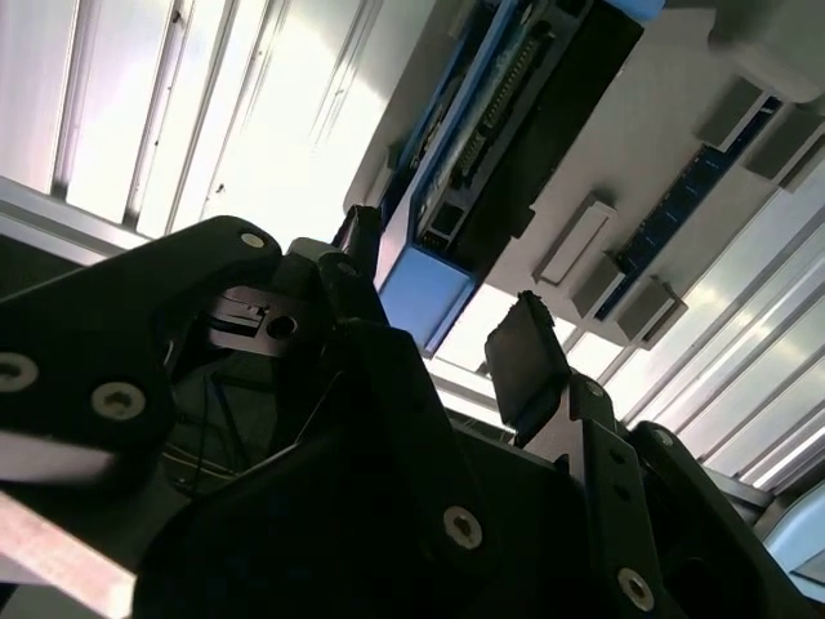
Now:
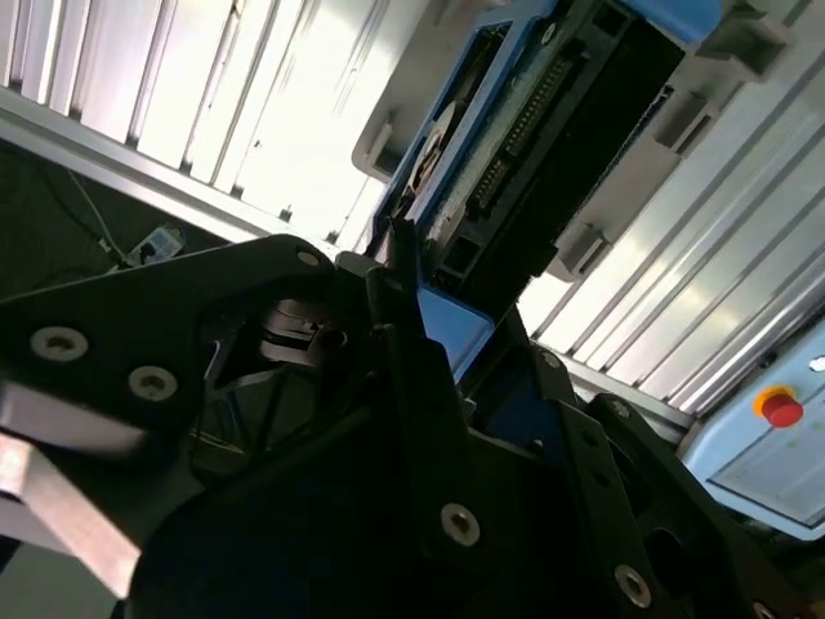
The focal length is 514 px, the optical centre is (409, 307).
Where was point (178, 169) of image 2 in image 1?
[121, 224]
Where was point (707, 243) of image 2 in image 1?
[804, 290]
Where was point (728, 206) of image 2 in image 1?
out of view
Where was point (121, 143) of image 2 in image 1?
[45, 194]
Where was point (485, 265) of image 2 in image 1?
moved
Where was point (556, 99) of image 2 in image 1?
moved
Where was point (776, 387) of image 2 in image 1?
out of view
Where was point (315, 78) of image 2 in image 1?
[290, 102]
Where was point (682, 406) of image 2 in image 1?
[757, 483]
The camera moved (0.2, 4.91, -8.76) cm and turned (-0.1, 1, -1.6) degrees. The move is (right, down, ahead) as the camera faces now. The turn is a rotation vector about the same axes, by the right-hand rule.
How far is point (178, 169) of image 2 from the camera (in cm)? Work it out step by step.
Same point in image 1: (121, 224)
Lens distortion: small
Without the rotation = (121, 224) rotated by (0.1, -1, 1.6) degrees = (111, 214)
Disparity in x = 111 - 178 = -67 px
Pixels from centre = 111 - 409 = -298 px
Depth = (focal length × move right - pixels from centre × move ahead) / disparity = (514 × 0.2 - (-298) × (-8.76)) / (-67) = (102.8 - 2610.48) / (-67) = -2507.68 / (-67) = 37.4 cm
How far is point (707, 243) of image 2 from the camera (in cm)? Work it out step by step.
Same point in image 1: (804, 290)
Lens distortion: small
Without the rotation = (804, 290) rotated by (0.1, -1, 1.6) degrees = (790, 300)
Disparity in x = 790 - 707 = 83 px
Pixels from centre = 790 - 409 = 381 px
Depth = (focal length × move right - pixels from centre × move ahead) / disparity = (514 × 0.2 - 381 × (-8.76)) / 83 = (102.8 - (-3337.56)) / 83 = 3440.36 / 83 = 41.5 cm
